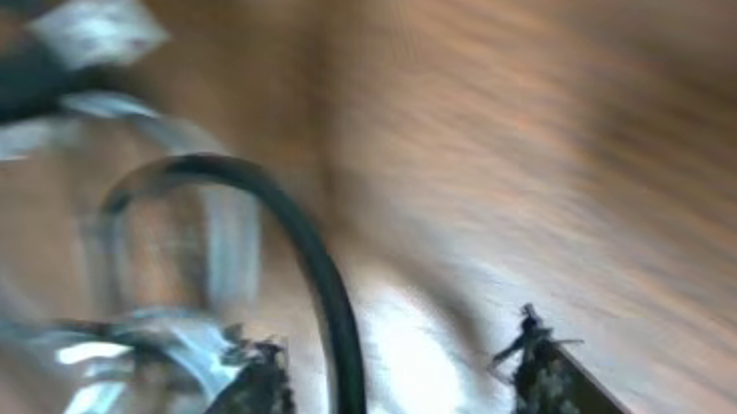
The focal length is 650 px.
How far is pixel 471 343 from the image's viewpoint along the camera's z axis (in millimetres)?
173

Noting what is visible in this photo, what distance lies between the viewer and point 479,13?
167mm

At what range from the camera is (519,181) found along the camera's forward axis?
16.5 centimetres

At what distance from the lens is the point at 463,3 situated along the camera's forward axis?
0.169m

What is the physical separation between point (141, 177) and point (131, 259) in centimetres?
2.8

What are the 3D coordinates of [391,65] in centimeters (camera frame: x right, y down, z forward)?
(0.7, -4.0, 18.0)

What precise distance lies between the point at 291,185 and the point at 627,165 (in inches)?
3.77

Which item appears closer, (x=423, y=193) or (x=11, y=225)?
(x=423, y=193)

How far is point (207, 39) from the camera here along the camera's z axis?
209 mm

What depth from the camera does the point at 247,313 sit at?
0.673 ft

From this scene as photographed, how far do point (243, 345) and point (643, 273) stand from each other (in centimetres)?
12.0

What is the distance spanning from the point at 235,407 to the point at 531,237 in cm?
10.3

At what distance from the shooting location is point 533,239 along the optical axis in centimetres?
16.4

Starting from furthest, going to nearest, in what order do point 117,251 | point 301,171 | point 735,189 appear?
point 117,251
point 301,171
point 735,189

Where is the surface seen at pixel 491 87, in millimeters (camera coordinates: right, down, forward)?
(32, -31, 167)

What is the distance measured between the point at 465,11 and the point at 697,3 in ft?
0.184

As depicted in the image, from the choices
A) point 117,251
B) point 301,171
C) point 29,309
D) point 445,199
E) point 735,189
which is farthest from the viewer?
point 29,309

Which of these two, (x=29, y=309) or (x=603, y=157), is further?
(x=29, y=309)

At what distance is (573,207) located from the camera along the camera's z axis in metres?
0.159

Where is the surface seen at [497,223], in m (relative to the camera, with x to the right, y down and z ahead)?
(0.034, 0.004, 0.168)

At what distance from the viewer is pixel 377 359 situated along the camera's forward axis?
0.186 m

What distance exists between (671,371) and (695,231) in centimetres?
3.3
